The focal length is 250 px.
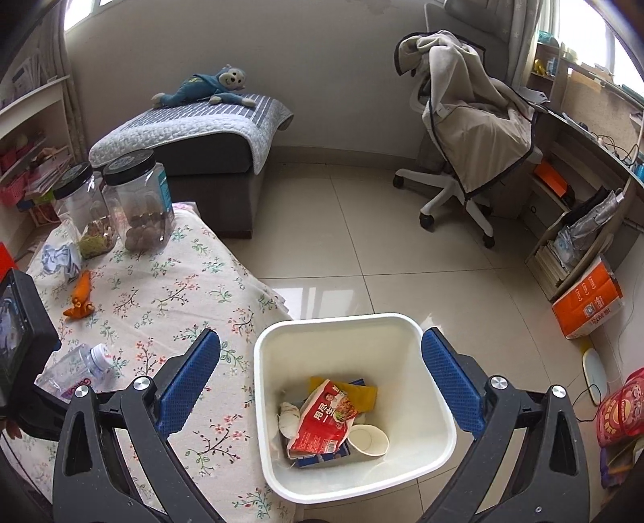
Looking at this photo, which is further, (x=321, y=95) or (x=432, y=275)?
(x=321, y=95)

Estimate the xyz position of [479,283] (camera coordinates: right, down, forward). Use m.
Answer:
(0.569, 0.071, 0.774)

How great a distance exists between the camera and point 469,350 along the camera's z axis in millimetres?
590

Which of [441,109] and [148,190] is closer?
[148,190]

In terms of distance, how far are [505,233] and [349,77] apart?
3.603ft

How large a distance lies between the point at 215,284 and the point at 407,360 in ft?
0.98

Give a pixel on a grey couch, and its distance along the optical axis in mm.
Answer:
[201,141], 492 mm

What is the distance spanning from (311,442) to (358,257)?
1.846 ft

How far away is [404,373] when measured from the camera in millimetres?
335

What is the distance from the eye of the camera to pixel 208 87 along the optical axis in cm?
64.9

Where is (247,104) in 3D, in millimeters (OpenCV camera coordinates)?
(-224, -475, 609)

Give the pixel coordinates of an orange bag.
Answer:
[588,302]

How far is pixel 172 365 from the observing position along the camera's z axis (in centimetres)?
7.6

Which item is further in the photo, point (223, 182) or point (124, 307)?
point (223, 182)

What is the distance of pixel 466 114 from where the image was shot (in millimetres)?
578

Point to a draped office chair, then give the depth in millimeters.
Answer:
[471,121], 570 millimeters

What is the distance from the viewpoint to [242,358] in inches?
10.57

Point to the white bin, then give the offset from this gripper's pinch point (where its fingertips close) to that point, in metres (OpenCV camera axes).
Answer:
[354, 402], offset (0.059, 0.225, 0.283)

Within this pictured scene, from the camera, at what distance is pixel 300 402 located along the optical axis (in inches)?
16.74

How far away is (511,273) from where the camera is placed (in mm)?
839

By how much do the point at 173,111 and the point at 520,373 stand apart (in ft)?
4.56
